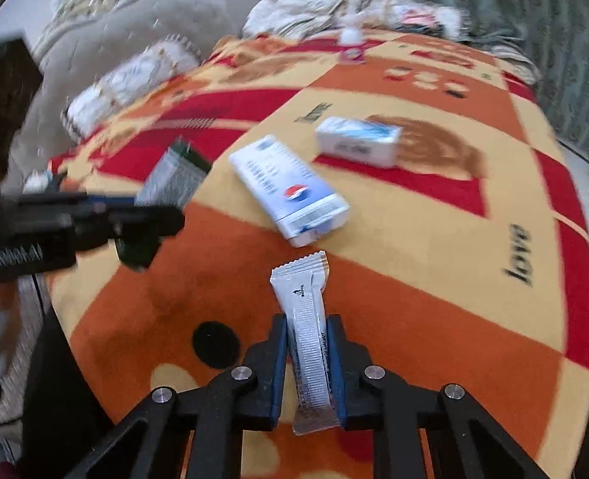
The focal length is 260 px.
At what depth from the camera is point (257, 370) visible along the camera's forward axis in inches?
2.96

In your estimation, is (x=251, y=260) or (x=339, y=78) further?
(x=339, y=78)

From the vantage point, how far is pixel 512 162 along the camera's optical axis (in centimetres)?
19.7

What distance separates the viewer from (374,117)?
0.267 metres

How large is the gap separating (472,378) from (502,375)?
0.071 ft

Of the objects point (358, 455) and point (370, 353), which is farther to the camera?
point (370, 353)

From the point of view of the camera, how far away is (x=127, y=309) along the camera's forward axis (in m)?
0.162

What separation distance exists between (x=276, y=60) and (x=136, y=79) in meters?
0.663

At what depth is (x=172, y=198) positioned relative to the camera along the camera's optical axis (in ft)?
0.385

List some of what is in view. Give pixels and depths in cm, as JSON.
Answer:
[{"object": "white sachet", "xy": [305, 316], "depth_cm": 10.5}, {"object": "green box", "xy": [172, 176], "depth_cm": 11.2}, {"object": "smaller white box", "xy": [358, 140], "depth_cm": 20.0}]

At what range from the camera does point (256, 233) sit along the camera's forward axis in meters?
0.185

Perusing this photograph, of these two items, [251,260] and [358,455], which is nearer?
[358,455]

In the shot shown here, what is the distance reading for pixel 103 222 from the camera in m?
0.083

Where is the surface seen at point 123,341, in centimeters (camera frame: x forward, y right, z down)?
(14.6, -12.3, 7.0)

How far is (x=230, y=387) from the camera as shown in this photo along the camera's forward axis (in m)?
0.064

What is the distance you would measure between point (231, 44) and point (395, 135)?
3.349 ft

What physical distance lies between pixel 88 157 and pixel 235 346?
2.253ft

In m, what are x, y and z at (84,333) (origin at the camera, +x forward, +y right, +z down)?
(0.153, -0.174, 0.073)
